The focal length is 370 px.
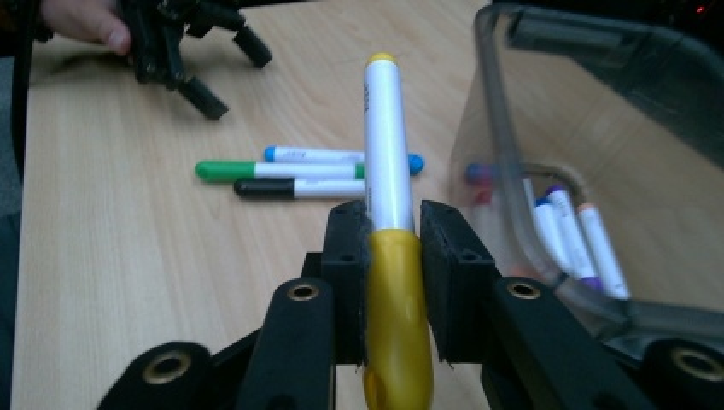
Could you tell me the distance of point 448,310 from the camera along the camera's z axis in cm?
7.4

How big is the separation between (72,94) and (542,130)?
1.427ft

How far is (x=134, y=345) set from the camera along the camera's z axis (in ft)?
0.717

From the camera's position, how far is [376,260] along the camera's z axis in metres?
0.091

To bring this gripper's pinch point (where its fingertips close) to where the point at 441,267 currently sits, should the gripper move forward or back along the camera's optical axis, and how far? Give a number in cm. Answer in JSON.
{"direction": "back", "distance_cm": 3.5}

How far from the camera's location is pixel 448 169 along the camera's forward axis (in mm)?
336

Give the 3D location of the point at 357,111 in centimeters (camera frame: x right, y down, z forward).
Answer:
(-0.4, -9.4, 37.3)

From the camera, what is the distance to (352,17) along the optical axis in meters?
0.492

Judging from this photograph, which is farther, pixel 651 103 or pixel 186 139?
pixel 186 139

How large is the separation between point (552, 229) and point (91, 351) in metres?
0.316

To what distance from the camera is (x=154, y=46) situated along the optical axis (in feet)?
0.988

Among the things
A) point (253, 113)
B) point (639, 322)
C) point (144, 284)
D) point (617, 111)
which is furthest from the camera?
point (253, 113)

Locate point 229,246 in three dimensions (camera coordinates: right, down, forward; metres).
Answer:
(-0.094, 0.030, 0.265)

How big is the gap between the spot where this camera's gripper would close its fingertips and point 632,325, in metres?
0.088

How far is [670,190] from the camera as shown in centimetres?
26.0

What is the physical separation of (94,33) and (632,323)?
409mm

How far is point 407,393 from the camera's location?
77mm

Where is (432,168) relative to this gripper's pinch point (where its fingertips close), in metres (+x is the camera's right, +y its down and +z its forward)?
(0.056, -0.040, 0.224)

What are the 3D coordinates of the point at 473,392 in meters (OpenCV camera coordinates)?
(0.068, 0.113, 0.223)

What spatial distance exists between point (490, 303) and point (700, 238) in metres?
0.250

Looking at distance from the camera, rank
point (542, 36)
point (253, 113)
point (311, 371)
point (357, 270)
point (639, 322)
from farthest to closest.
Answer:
point (253, 113) → point (542, 36) → point (639, 322) → point (357, 270) → point (311, 371)

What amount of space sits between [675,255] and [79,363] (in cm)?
38.2

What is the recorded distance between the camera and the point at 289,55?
42.3 centimetres

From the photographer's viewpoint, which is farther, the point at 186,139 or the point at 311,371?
the point at 186,139

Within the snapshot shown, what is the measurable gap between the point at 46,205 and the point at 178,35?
0.557 feet

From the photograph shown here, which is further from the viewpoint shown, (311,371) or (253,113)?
(253,113)

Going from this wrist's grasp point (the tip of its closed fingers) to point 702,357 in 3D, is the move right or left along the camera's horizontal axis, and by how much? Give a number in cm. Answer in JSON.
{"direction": "right", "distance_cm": 4.2}
